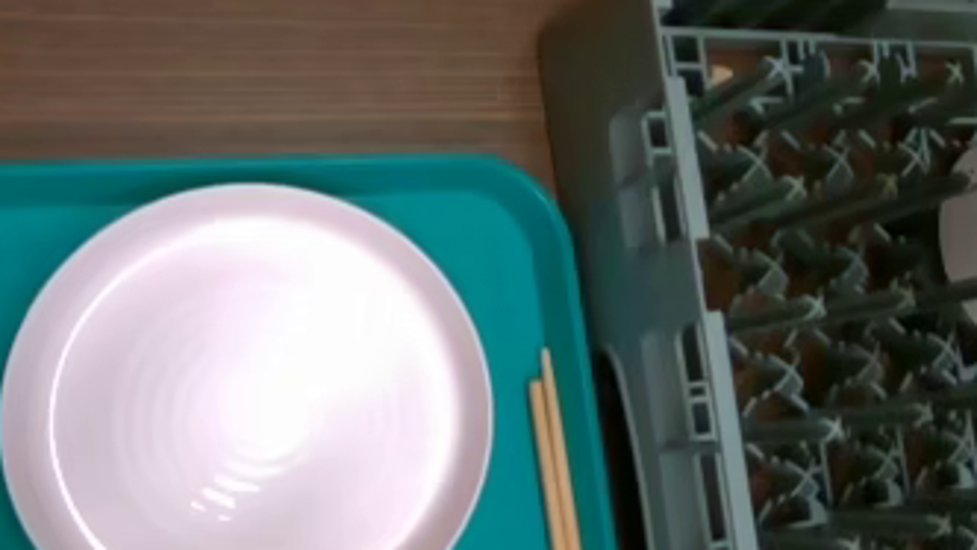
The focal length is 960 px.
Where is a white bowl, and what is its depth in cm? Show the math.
Position in the image: (248, 425)
Edge pixels: (1, 420), (489, 420)
Span in pixels = 489 − 1 = 488 px
Actual span ≈ 18.6 cm
Depth = focal length × actual span / span in pixels = 960 × 18.6 / 488 = 36.6 cm
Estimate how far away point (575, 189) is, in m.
0.451
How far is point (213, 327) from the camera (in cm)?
38.9
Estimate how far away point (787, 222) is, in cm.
49.9
